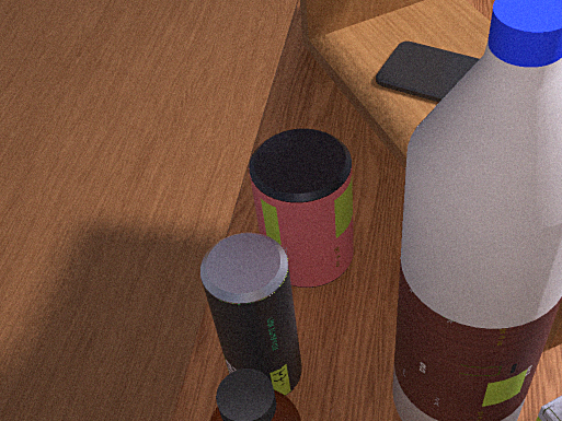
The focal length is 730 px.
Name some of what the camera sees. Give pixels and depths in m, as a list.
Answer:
- can (306, 202): 0.499 m

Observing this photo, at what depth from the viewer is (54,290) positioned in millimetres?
1598

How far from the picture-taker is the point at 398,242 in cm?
60.1

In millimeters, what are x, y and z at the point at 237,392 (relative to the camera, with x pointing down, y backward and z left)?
(93, -371, 23)

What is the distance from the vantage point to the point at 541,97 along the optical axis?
28.6 cm

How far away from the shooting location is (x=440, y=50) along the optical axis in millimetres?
723

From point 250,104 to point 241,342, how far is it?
154.8 cm

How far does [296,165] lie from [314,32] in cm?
29.4

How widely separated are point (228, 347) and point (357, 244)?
0.179 m

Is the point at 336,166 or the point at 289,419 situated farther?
the point at 336,166

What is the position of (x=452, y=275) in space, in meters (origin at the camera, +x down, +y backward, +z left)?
(0.031, -0.342, -0.081)

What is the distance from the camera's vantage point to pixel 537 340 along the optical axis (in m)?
0.387

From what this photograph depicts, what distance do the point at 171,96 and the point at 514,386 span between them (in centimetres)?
169.8

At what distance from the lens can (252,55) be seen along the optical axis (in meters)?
2.097

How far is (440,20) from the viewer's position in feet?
2.529

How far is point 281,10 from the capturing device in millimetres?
2234
